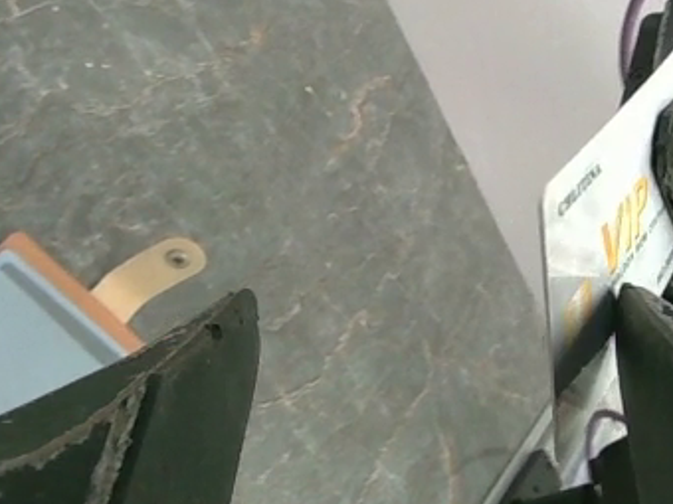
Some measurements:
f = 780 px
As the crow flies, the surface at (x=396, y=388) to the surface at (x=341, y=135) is 20.1 cm.
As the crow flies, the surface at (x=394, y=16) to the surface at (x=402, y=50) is 4.6 cm.
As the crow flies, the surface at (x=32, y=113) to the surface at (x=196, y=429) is 30.3 cm.
